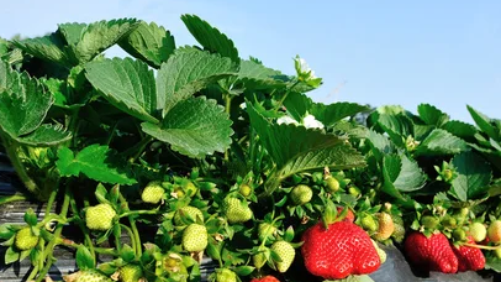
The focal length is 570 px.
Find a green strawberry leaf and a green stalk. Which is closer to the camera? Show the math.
Green strawberry leaf: at (302, 147), depth: about 34.5 cm
Green stalk: at (46, 254), depth: about 30.9 cm
Depths: 30.9 < 34.5
Answer: green stalk
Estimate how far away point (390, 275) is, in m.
0.48
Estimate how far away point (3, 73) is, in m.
0.31
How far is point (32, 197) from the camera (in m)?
0.37
